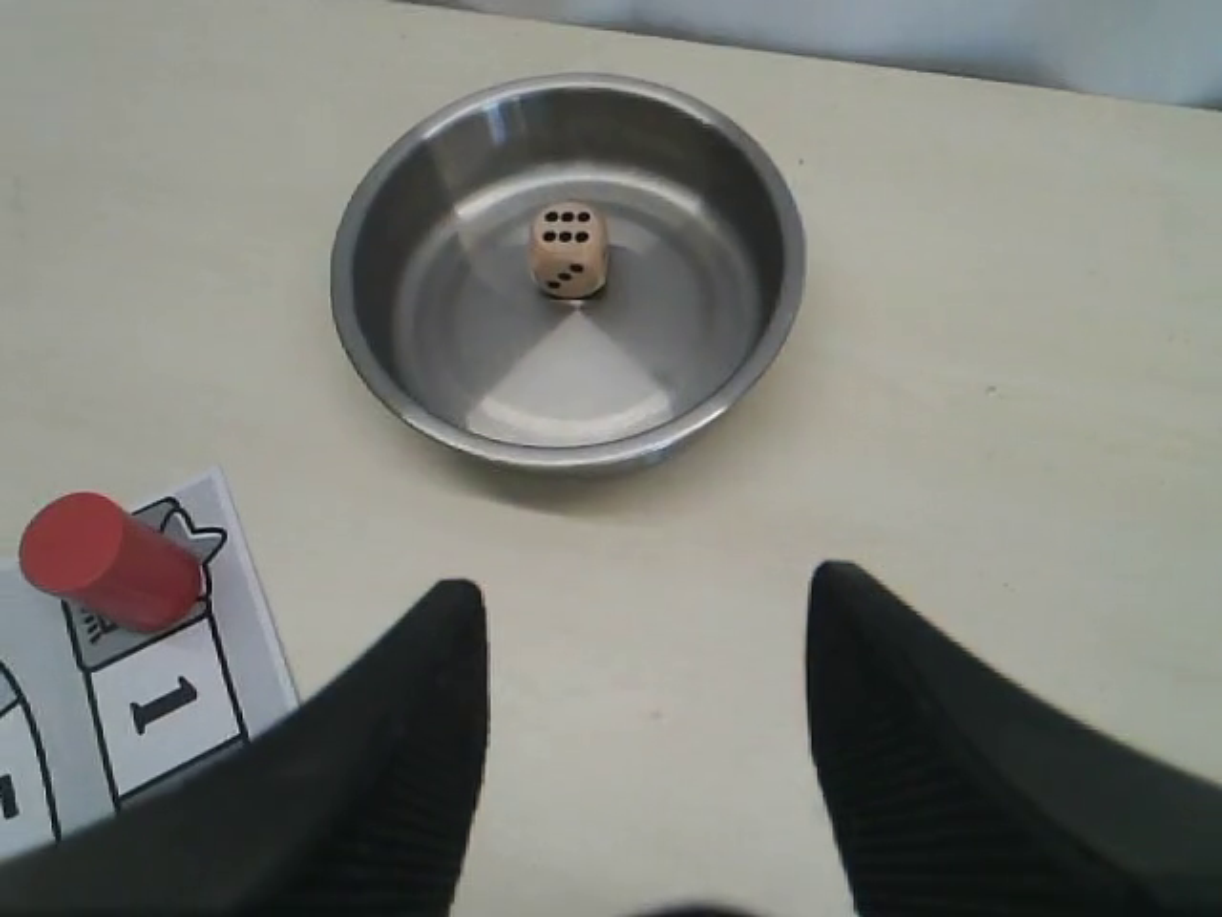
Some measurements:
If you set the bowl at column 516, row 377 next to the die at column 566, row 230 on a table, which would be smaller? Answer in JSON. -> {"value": "die"}
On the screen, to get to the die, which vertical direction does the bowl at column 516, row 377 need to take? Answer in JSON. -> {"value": "up"}
